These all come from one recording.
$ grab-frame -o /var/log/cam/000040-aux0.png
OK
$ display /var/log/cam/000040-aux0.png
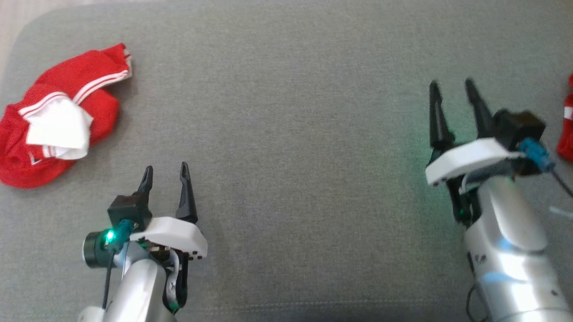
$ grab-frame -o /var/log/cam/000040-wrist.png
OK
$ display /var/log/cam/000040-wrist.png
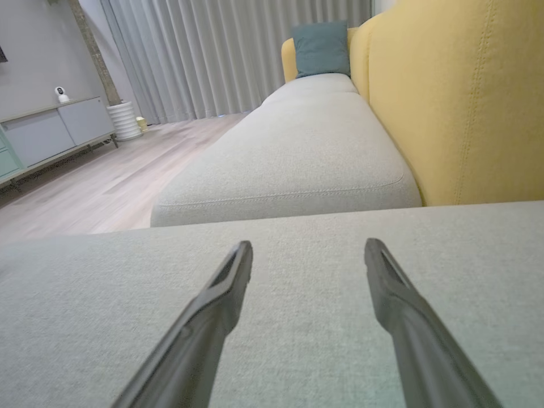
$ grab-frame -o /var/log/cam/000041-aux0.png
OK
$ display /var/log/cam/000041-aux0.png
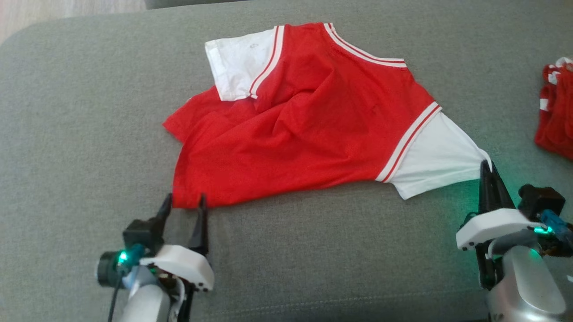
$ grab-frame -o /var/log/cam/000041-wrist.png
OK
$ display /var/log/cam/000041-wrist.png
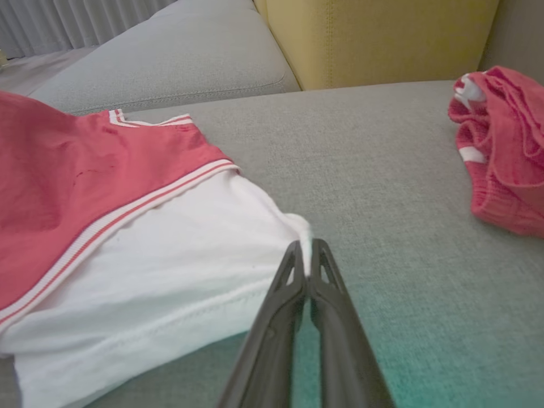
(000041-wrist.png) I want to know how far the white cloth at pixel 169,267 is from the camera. approx. 12.7cm
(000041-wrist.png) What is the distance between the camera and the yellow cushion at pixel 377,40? approx. 42.9cm
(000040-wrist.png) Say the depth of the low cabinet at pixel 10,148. approx. 208.8cm
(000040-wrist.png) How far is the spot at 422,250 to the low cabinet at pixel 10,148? approx. 270.2cm
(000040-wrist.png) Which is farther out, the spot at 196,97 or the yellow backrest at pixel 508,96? the spot at 196,97
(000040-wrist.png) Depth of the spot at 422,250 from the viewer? approx. 24.2cm
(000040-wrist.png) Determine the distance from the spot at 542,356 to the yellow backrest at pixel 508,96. approx. 33.4cm
